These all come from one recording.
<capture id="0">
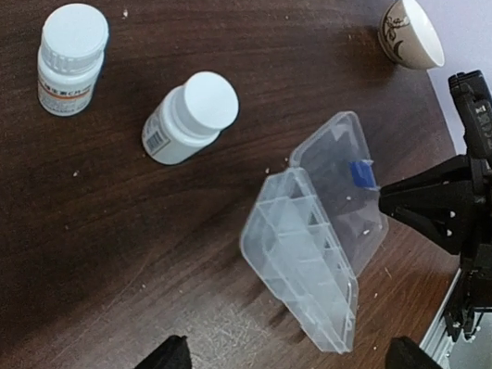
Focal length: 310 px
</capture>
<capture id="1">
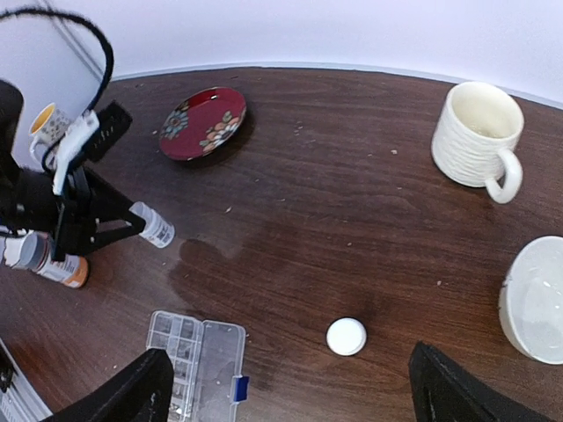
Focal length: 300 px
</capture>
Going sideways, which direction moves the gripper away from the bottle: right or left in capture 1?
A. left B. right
B
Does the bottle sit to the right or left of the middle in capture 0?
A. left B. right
A
